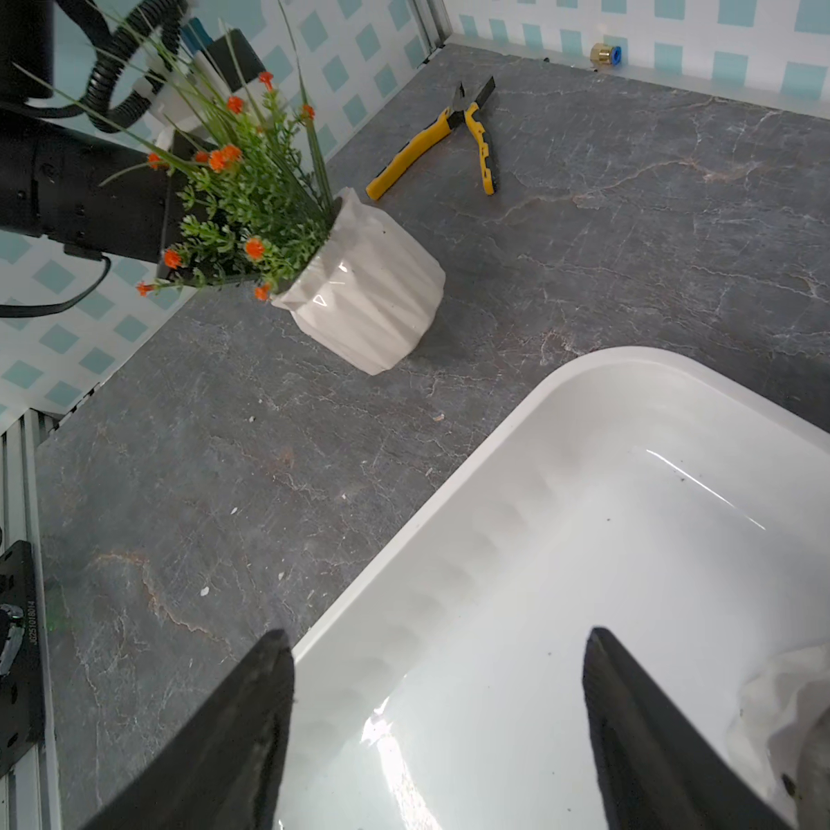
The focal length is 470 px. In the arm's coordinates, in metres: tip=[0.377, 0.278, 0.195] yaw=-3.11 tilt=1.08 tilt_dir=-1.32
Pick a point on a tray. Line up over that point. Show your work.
Tray: at (655, 508)
Spot straight below the gripper: (570, 704)
Gap right in the image ≈ 0.057 m
Gap up in the image ≈ 0.083 m
Image right, in the arm's axes = (cos(yaw), sin(yaw)) = (cos(-3.11), sin(-3.11)) = (-1.000, -0.032)
Image up, in the arm's axes = (-sin(yaw), cos(yaw)) = (0.032, -1.000)
Move = gap right × image right + gap up × image up = 0.057 × (-1.000, -0.032) + 0.083 × (0.032, -1.000) = (-0.054, -0.085) m
New position = tip + move = (0.377, 0.278) + (-0.054, -0.085) = (0.323, 0.193) m
Distance to move = √((-0.054)² + (-0.085)²) = 0.101 m
Lined up already (within 0.02 m)? 0.101 ≥ 0.02, so no
